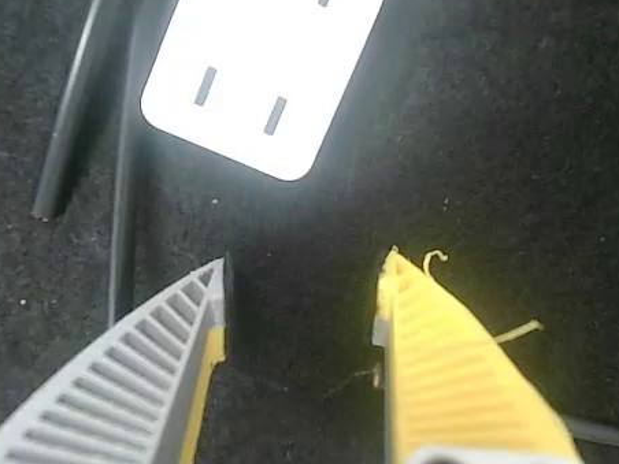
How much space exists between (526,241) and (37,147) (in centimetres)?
10.0

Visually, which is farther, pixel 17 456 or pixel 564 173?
pixel 564 173

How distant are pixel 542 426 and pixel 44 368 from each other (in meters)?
0.097

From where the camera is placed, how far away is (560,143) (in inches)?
4.96

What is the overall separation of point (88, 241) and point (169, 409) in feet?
0.164

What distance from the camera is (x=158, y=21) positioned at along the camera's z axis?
0.112 meters

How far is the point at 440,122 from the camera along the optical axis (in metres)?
0.124

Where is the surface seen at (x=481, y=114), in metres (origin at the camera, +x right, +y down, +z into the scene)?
(0.034, -0.023, 0.124)

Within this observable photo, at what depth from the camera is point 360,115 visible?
123mm

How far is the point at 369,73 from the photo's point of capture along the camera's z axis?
4.75 inches

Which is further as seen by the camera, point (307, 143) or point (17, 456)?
point (307, 143)

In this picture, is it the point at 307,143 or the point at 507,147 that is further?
the point at 507,147

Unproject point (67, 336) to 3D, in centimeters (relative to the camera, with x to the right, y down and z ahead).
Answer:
(-5.0, 2.1, 12.9)

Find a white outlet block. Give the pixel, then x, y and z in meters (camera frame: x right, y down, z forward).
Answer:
[277,25], at (-0.005, -0.032, 0.095)

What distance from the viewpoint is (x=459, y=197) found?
0.418ft

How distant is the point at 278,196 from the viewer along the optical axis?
125mm

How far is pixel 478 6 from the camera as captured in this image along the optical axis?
11.9cm
